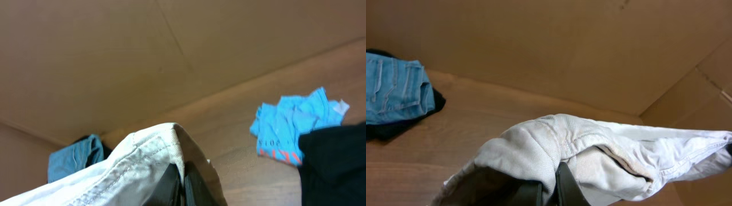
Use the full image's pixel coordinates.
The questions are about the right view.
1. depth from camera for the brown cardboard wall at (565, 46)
About 73.0 cm
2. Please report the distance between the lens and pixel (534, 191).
About 6.3 cm
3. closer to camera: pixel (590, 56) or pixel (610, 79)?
Pixel (590, 56)
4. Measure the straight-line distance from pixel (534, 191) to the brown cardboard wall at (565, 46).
About 71.7 cm
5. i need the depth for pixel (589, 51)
About 76.2 cm
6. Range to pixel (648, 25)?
About 70.9 cm
